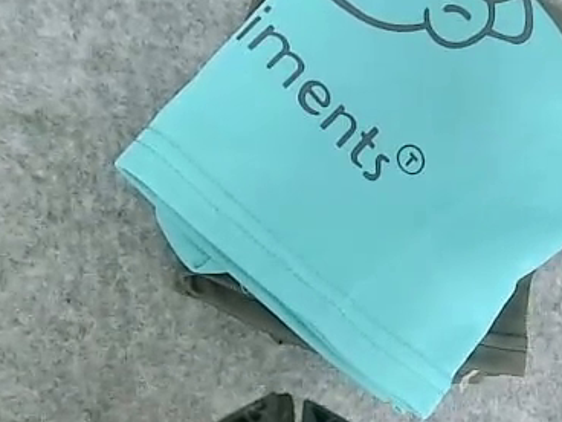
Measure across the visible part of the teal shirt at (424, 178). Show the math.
True size ~ 13.9 cm
Endpoints: (244, 24), (531, 269)
Apparent size = sqrt((531 - 244)**2 + (269 - 24)**2) = 377 px
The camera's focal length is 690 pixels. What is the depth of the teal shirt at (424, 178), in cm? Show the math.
Depth = focal length * true size / apparent size = 690 * 13.9 / 377 = 25.4 cm
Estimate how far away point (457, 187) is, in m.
0.268
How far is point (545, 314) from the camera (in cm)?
33.2
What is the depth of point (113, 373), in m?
0.275
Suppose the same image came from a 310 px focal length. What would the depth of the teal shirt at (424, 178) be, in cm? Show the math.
Depth = focal length * true size / apparent size = 310 * 13.9 / 377 = 11.4 cm
